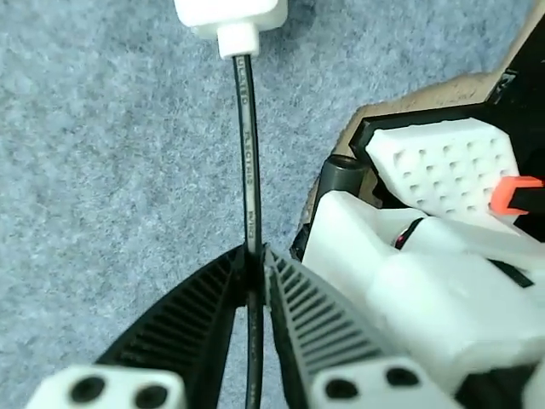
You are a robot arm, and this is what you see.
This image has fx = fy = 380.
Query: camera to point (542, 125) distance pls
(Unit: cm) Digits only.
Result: 17.4
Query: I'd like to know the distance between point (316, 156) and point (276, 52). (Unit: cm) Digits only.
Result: 4.4
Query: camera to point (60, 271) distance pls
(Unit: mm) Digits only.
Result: 159
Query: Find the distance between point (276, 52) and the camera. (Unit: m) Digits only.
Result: 0.138
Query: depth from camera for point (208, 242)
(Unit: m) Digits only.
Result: 0.168
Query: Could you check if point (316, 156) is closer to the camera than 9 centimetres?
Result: no
